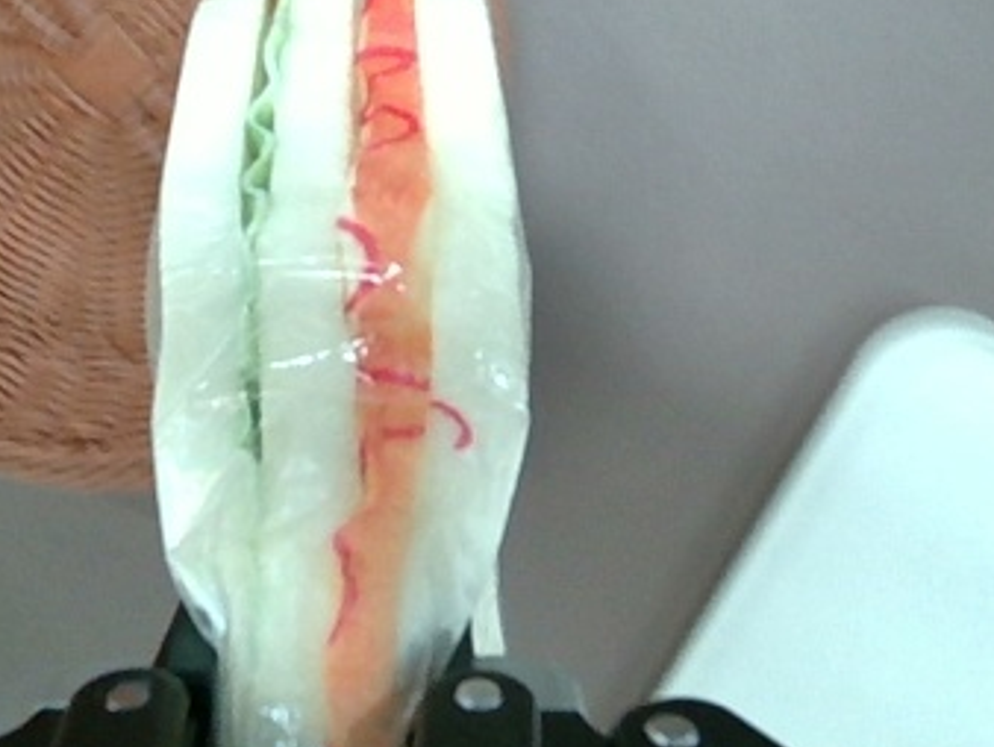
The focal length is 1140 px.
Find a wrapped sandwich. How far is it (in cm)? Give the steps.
Pixel: (339, 404)
Endpoints: (154, 433), (527, 433)
Apparent span = 527 − 154 = 373 px
True span ≈ 4.9 cm
Depth = focal length × true span / apparent span = 1140 × 4.9 / 373 = 15.0 cm
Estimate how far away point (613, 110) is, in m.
0.42
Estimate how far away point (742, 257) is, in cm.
42.8
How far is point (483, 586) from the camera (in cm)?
13.6
